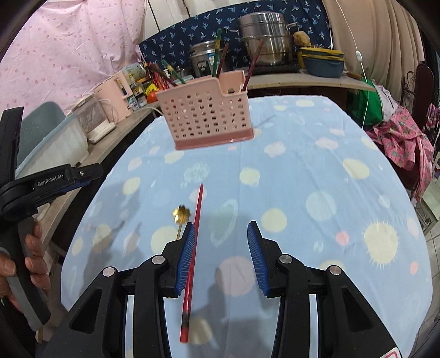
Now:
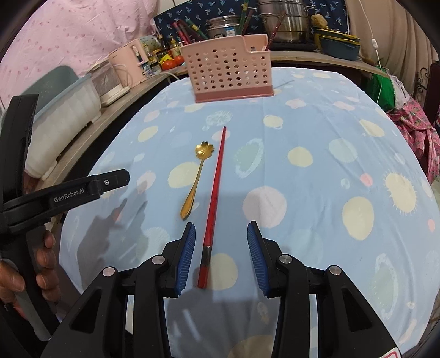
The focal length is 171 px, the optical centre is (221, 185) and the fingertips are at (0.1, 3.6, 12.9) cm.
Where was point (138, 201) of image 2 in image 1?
[126, 262]
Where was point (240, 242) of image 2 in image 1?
[214, 309]
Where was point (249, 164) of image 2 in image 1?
[223, 231]
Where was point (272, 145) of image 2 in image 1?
[247, 207]
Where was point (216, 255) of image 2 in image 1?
[193, 319]
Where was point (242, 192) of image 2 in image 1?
[216, 262]
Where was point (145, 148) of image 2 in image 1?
[129, 203]
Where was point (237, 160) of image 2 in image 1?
[212, 226]
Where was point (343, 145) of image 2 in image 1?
[321, 199]
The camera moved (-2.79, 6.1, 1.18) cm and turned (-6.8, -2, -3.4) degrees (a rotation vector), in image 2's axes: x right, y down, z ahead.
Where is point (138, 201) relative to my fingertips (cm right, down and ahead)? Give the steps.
Match in image 1: (126, 262)
Lens distortion: too large to triangulate
Depth ≈ 21.7 cm
Right of the camera ≈ -11.4 cm
Down from the camera ≈ 2.3 cm
Offset = (right, down, depth) − fingertips = (-11.4, 2.3, 21.7) − (0.1, 3.6, 12.9) = (-11.5, -1.3, 8.8) cm
Between the fingers? no
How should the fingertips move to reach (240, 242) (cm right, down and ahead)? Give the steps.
Match in image 1: (214, 309)
Lens distortion: too large to triangulate
Depth ≈ 15.4 cm
Right of the camera ≈ 1.9 cm
Down from the camera ≈ 5.4 cm
Offset = (right, down, depth) − fingertips = (1.9, 5.4, 15.4) − (0.1, 3.6, 12.9) = (1.8, 1.8, 2.5) cm
Between the fingers? no
